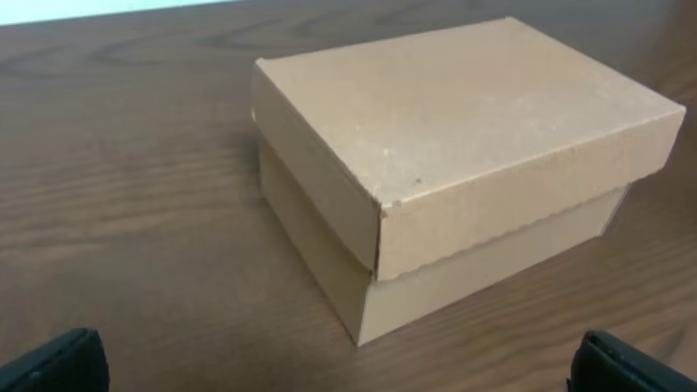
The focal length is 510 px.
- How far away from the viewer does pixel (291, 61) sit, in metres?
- approximately 0.280 metres
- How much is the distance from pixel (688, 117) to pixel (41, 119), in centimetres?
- approximately 56.6 centimetres
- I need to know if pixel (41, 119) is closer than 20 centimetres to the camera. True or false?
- false
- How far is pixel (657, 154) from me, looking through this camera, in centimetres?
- approximately 28.1 centimetres
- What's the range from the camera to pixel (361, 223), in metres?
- approximately 0.211 metres
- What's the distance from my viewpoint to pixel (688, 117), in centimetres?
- approximately 47.4 centimetres
